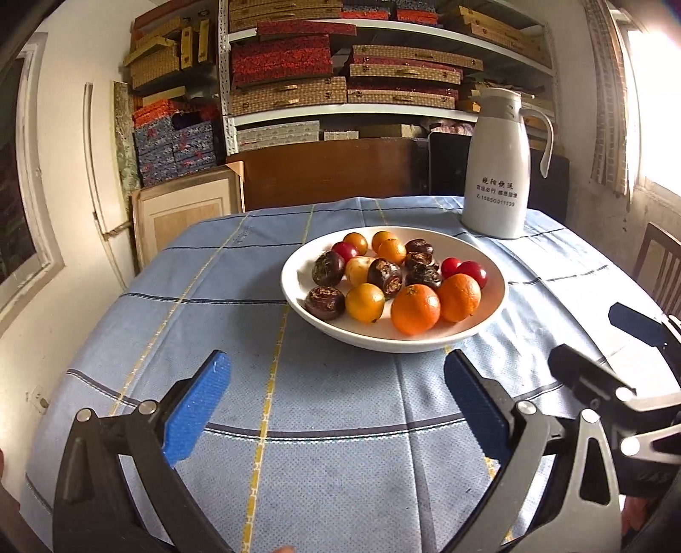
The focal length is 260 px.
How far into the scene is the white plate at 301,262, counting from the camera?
The white plate at 301,262 sits about 32.4 cm away.
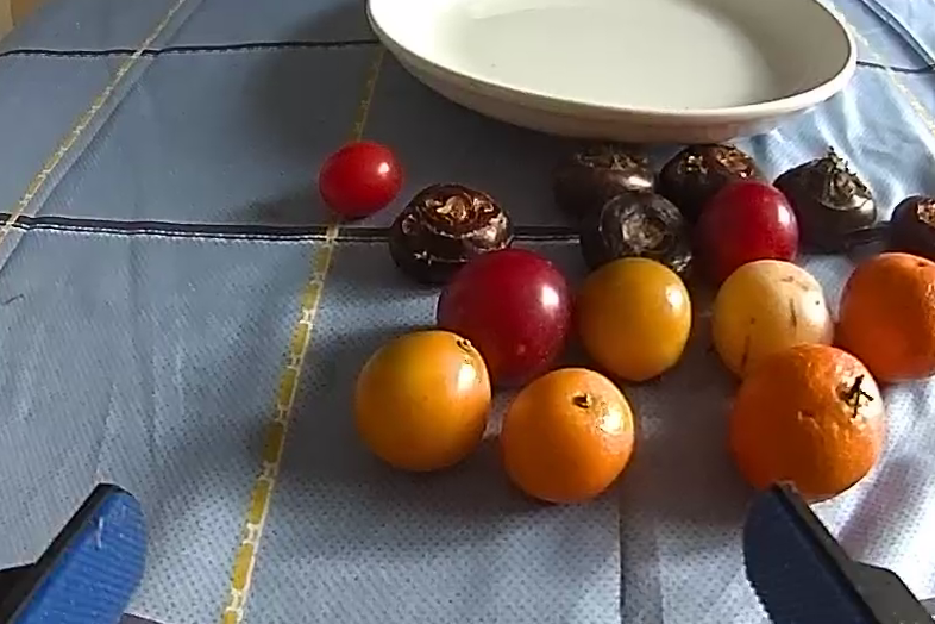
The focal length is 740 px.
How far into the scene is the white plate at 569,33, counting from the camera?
The white plate at 569,33 sits about 38.4 cm away.
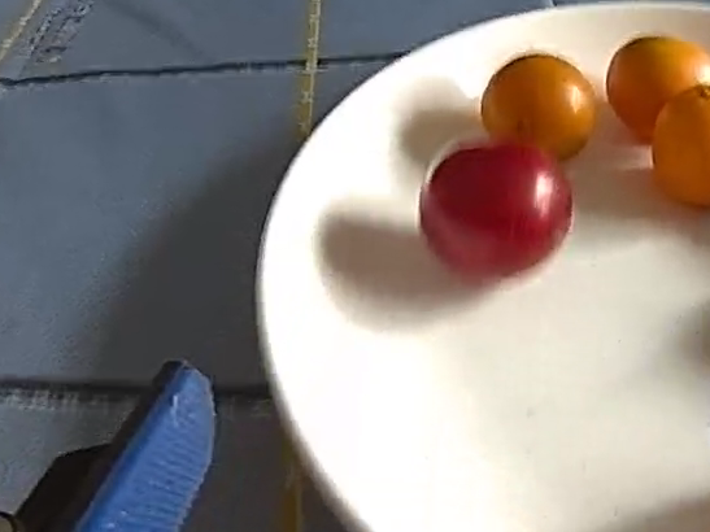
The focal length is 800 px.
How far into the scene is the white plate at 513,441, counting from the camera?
The white plate at 513,441 sits about 18.3 cm away.
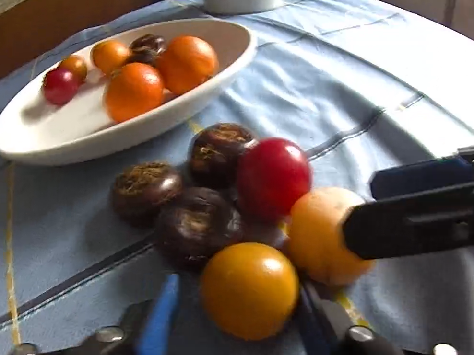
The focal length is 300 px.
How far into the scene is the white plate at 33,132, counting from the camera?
The white plate at 33,132 sits about 22.0 cm away.
